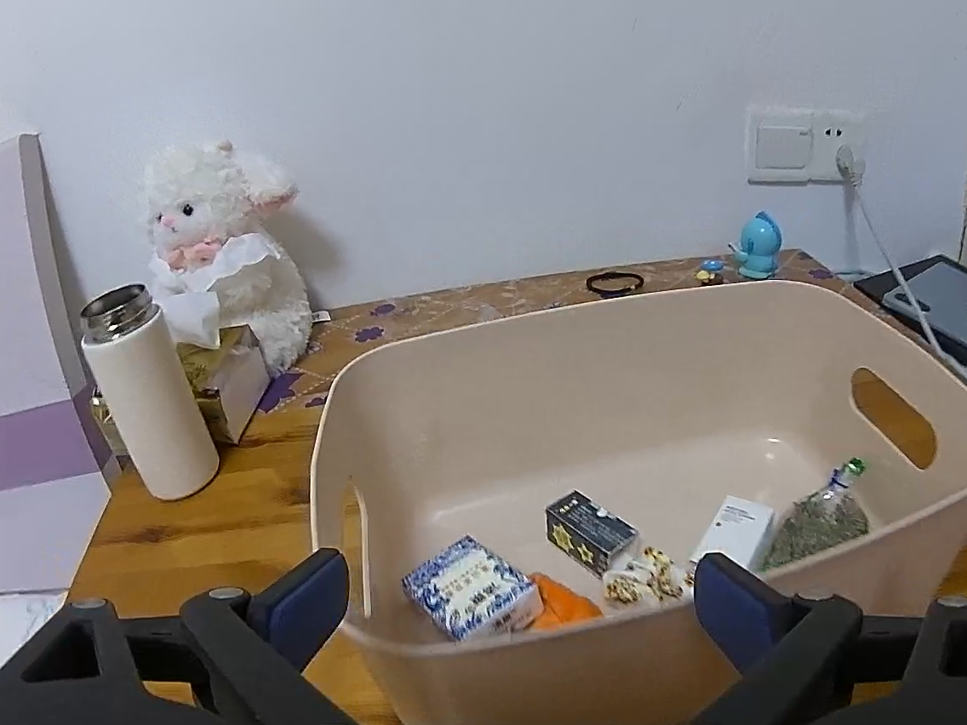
Query: Suppose the robot picks up the white thermos, then the blue toy. Which way does its hand move between the picks, left or right?
(a) right
(b) left
Result: a
Query: If the arm picks up the white thermos and sets it down on the blue toy, is its sideways motion in the image rightward?
(a) no
(b) yes
Result: b
Query: Which side of centre, left or right, is the only one the white plush lamb is present in?
(a) left
(b) right
Result: a
Query: If the arm reached for the image centre instead of the patterned pouch, which way would it be off from the patterned pouch, left or right?
(a) left
(b) right
Result: a
Query: Flicking between left and right images of a stereo camera here, which would appear to jump less: the white plush lamb or the patterned pouch?
(a) the white plush lamb
(b) the patterned pouch
Result: a
Query: Which way, left or right, should you tell someone standing behind the camera and facing the same way to turn so the patterned pouch is straight ahead?
(a) left
(b) right
Result: b
